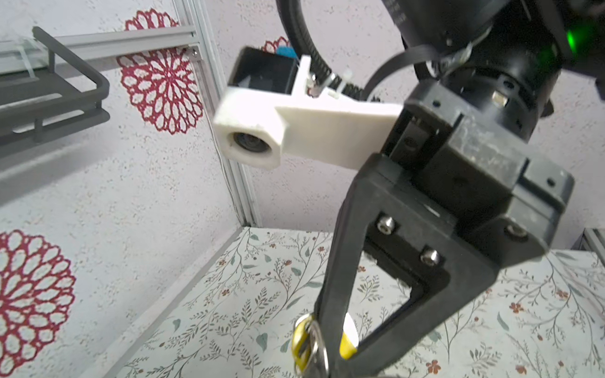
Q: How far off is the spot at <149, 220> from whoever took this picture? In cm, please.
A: Roughly 60.6 centimetres
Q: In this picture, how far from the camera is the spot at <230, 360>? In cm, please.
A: Roughly 46.5 centimetres
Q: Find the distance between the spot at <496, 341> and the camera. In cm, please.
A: Roughly 40.0 centimetres
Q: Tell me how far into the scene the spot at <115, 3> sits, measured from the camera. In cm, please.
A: Roughly 54.6 centimetres
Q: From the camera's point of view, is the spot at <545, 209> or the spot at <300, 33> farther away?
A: The spot at <300, 33>
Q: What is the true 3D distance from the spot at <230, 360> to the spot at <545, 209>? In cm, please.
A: Roughly 47.1 centimetres
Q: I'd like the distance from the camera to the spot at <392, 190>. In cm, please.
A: Roughly 12.5 centimetres
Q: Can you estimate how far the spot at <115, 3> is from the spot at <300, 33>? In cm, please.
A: Roughly 54.2 centimetres
